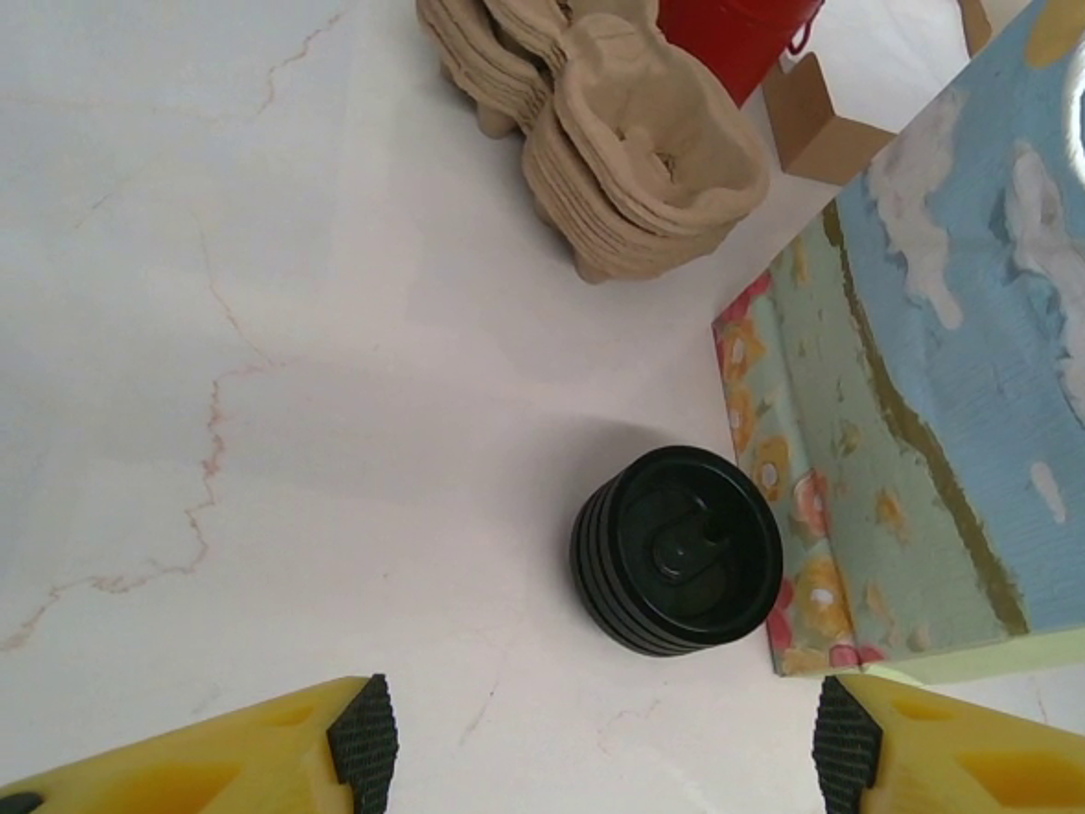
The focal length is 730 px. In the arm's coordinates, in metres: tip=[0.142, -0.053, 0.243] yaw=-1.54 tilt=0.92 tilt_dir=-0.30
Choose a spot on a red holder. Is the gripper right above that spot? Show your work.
Red holder: pixel (743, 34)
Where the gripper would land: (377, 740)
Error right in the image ≈ 0.158 m
Error up in the image ≈ 0.380 m
Image right, in the arm's axes = (cos(yaw), sin(yaw)) = (cos(-1.54), sin(-1.54)) = (0.031, -1.000)
Image up, in the arm's axes = (-sin(yaw), cos(yaw)) = (1.000, 0.031)
Move = error right · image right + error up · image up = 0.158 · (0.031, -1.000) + 0.380 · (1.000, 0.031) = (0.385, -0.146) m
Goal = tip + move = (0.142, -0.053) + (0.385, -0.146) = (0.527, -0.199) m
Length of the move = √(0.385² + (-0.146)²) = 0.412 m
Lined up (within 0.02 m)? 0.412 ≥ 0.02, so no
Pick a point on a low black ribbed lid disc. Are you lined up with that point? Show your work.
Low black ribbed lid disc: pixel (678, 549)
Where the gripper would land: (377, 740)
Error right in the image ≈ 0.120 m
Error up in the image ≈ 0.079 m
Image right, in the arm's axes = (cos(yaw), sin(yaw)) = (cos(-1.54), sin(-1.54)) = (0.031, -1.000)
Image up, in the arm's axes = (-sin(yaw), cos(yaw)) = (1.000, 0.031)
Move = error right · image right + error up · image up = 0.120 · (0.031, -1.000) + 0.079 · (1.000, 0.031) = (0.083, -0.118) m
Goal = tip + move = (0.142, -0.053) + (0.083, -0.118) = (0.225, -0.171) m
Length of the move = √(0.083² + (-0.118)²) = 0.144 m
Lined up (within 0.02 m)? 0.144 ≥ 0.02, so no
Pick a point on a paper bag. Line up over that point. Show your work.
Paper bag: pixel (960, 369)
Where the gripper would land: (377, 740)
Error right in the image ≈ 0.171 m
Error up in the image ≈ 0.120 m
Image right, in the arm's axes = (cos(yaw), sin(yaw)) = (cos(-1.54), sin(-1.54)) = (0.031, -1.000)
Image up, in the arm's axes = (-sin(yaw), cos(yaw)) = (1.000, 0.031)
Move = error right · image right + error up · image up = 0.171 · (0.031, -1.000) + 0.120 · (1.000, 0.031) = (0.125, -0.167) m
Goal = tip + move = (0.142, -0.053) + (0.125, -0.167) = (0.267, -0.220) m
Length of the move = √(0.125² + (-0.167)²) = 0.209 m
Lined up before moving (within 0.02 m)? 0.209 ≥ 0.02, so no
